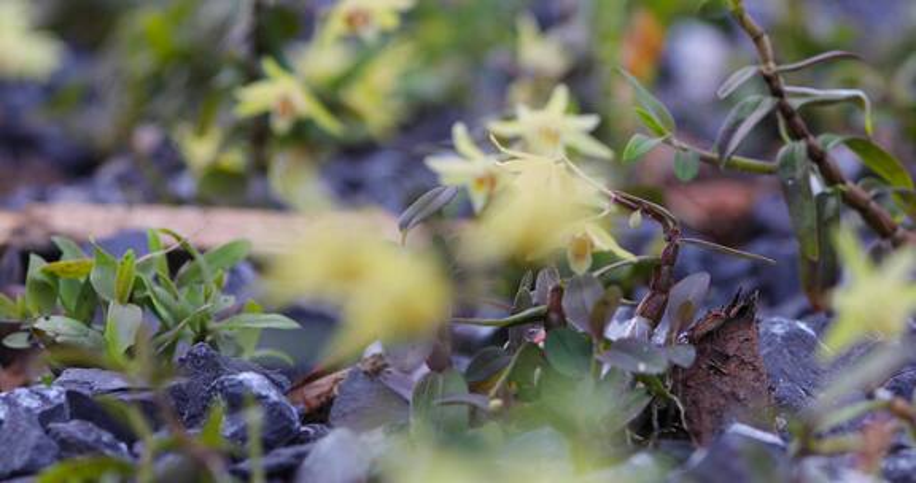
**how long is the narrow green leaf at (799, 196) actually, not in the image
Options: 7.4 cm | 3.6 cm**
3.6 cm

**Teleop here, how wide is the blurred yellow flower at (363, 282) so I can set the jaws?
Options: 2.2 cm | 3.9 cm**
3.9 cm

**For my lab report, what is the width of the piece of bark at (724, 372)?
Options: 4.7 cm | 2.4 cm | 9.3 cm | 1.2 cm**
2.4 cm

**Edge to edge, how wide is the narrow green leaf at (799, 196)?**
0.8 cm.

**Actual length of the piece of bark at (724, 372), please.
Options: 6.7 cm | 11.4 cm | 3.9 cm**
3.9 cm

